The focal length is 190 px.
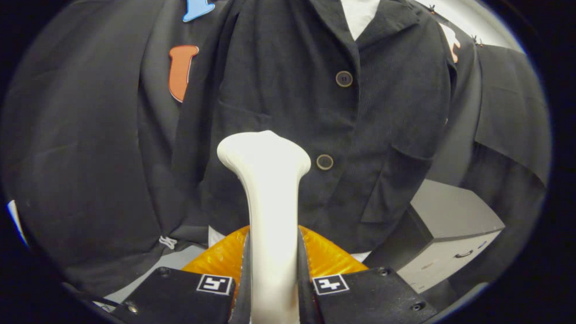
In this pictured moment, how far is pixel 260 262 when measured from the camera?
0.10 metres

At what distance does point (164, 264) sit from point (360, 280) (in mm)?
1412

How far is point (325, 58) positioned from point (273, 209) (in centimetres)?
20.5

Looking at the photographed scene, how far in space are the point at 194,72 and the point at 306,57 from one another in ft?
0.57

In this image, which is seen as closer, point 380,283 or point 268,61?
point 380,283

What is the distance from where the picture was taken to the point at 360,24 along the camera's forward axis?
0.596ft

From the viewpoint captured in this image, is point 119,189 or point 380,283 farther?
point 119,189

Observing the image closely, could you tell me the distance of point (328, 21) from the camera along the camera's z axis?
17.4cm

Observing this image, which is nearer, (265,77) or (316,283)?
(316,283)

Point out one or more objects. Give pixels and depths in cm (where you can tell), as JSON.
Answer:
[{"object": "garment steamer", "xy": [267, 202], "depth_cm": 12.6}, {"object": "dark jacket", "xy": [307, 104], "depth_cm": 22.2}, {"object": "grey drawer cabinet", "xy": [452, 231]}]

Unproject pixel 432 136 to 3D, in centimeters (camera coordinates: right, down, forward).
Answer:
(22.9, -4.4, 23.3)

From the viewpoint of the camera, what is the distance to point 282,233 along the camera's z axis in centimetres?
11.5

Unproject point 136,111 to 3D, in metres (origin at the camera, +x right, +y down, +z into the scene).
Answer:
(-0.672, -0.257, 0.618)

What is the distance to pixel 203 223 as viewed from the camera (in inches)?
42.88

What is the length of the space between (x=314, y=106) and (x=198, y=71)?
0.19 metres

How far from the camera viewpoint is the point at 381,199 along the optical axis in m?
0.27

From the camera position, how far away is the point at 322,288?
0.206ft

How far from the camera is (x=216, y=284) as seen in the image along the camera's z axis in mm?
61
